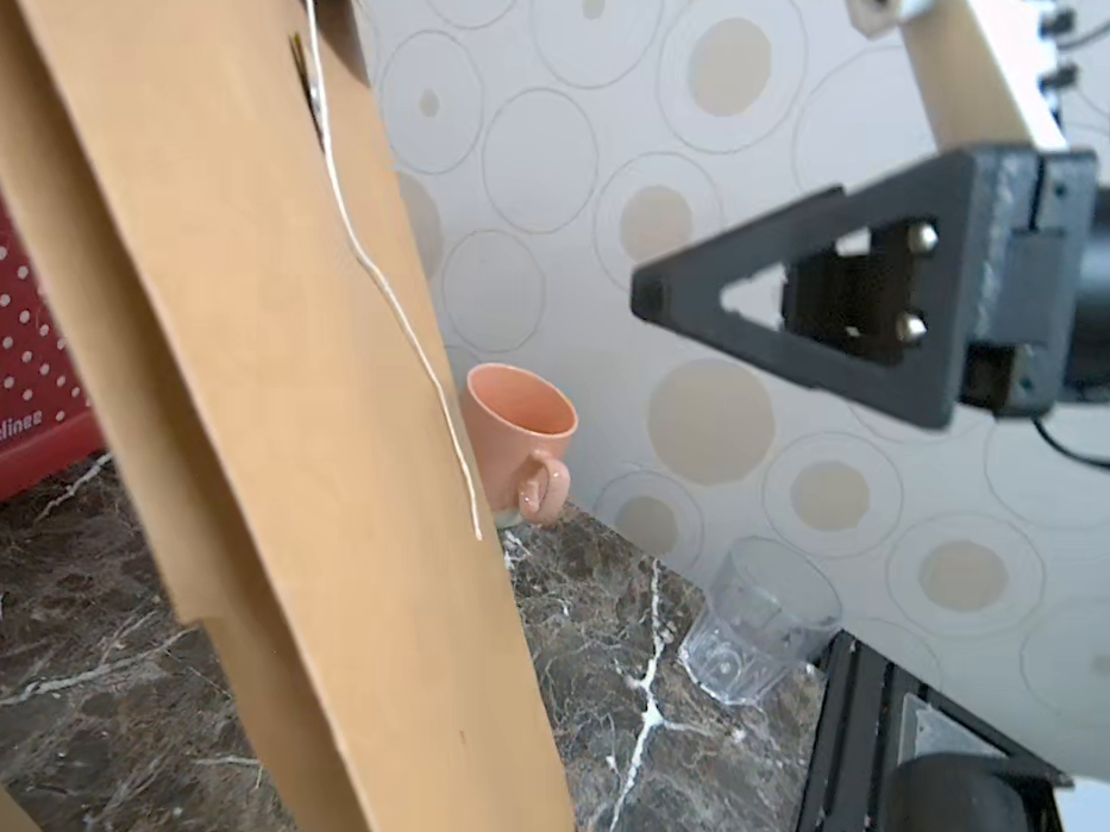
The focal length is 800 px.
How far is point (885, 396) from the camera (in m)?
0.218
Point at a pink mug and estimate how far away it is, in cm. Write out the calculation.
Pixel: (514, 408)
Edge pixels: (518, 368), (521, 517)
Span in pixels = sqrt((521 - 518)^2 + (517 - 368)^2) = 149 px
Actual span ≈ 11.3 cm
Depth = focal length * actual span / span in pixels = 800 * 11.3 / 149 = 60.7 cm
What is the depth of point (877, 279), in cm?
23.1
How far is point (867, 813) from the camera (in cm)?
53.5
